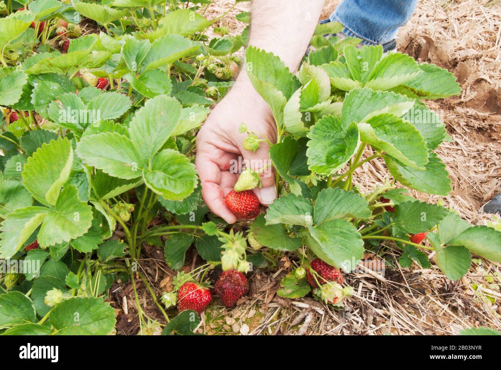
The surface at column 289, row 289 is how far from the green strawberry leaf located at column 430, row 83? (in centimetres) Use a full sentence.
Answer:
distance from the green strawberry leaf located at column 430, row 83 to the surface at column 289, row 289 is roughly 22.4 cm
The green strawberry leaf located at column 430, row 83 is less than 20 cm from camera, true? (Y/N)
Answer:
N.
The ripe red strawberry located at column 323, row 273 and the surface at column 241, row 308: distance? (in centimetres) Use a full sentence.
Answer:
The actual distance between the ripe red strawberry located at column 323, row 273 and the surface at column 241, row 308 is close to 9.2 cm.
Please report the distance between the lens and the ripe red strawberry located at column 323, row 273. (in centimetres) Use a full sentence.
Answer:
The image puts the ripe red strawberry located at column 323, row 273 at a depth of 47.1 cm.
How far is the surface at column 289, row 289 from me, looking through this camera? (in centimetres) Use a full sentence.
Answer:
The distance between the lens and the surface at column 289, row 289 is 48.2 cm.
What's the z-distance of the surface at column 241, row 308 from the camera? (in centimetres) Use a full sentence.
Answer:
The camera's distance to the surface at column 241, row 308 comes out to 50.3 cm.
Less than 62 cm between the lens and the surface at column 290, row 159? (Y/N)
Answer:
Y.
Report the depth value at the surface at column 226, row 117. (in centimetres) Use a full sentence.
Answer:
In this image, the depth of the surface at column 226, row 117 is roughly 48.8 cm.
